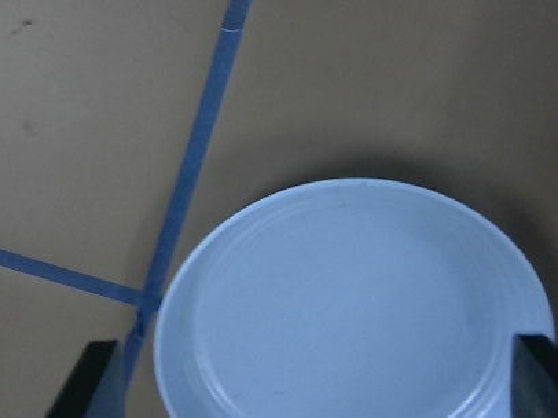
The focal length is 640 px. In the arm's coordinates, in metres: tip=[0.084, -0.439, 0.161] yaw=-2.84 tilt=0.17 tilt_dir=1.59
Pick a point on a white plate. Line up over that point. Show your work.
White plate: pixel (347, 316)
Spot straight below the gripper: (305, 159)
Offset right in the image ≈ 0.021 m
Offset up in the image ≈ -0.089 m
Image right, in the arm's axes = (cos(yaw), sin(yaw)) = (cos(-2.84), sin(-2.84)) = (-0.955, -0.297)
Image up, in the arm's axes = (-sin(yaw), cos(yaw)) = (0.297, -0.955)
Move = offset right · image right + offset up · image up = 0.021 · (-0.955, -0.297) + (-0.089) · (0.297, -0.955) = (-0.046, 0.079) m
Target = tip + move = (0.084, -0.439) + (-0.046, 0.079) = (0.038, -0.360) m
Length of the move = √((-0.046)² + 0.079²) = 0.091 m
Lined up to begin with (within 0.02 m)? 0.091 ≥ 0.02, so no
